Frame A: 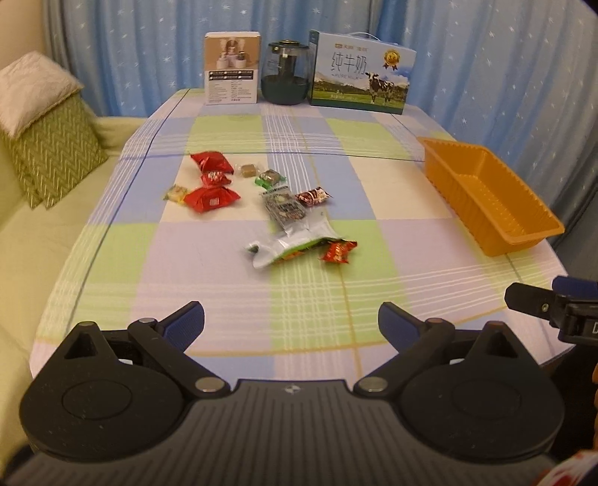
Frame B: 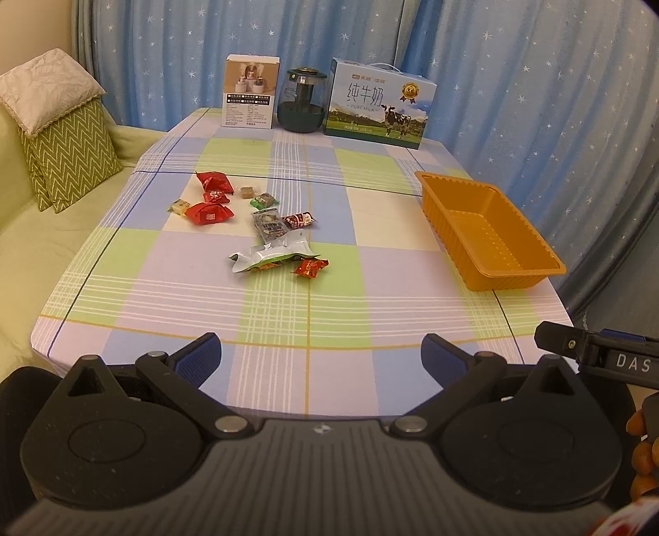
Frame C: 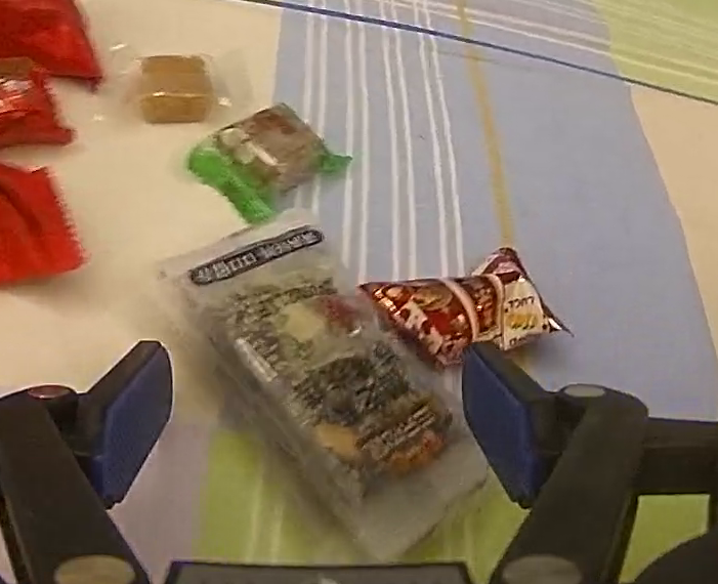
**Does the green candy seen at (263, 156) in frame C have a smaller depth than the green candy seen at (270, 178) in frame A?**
yes

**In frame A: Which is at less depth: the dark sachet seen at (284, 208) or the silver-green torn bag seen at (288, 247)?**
the silver-green torn bag

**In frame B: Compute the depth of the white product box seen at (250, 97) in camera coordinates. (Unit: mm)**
683mm

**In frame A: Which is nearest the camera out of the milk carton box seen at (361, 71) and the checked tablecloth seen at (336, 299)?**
the checked tablecloth

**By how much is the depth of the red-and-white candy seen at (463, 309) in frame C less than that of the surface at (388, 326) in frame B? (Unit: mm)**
170mm

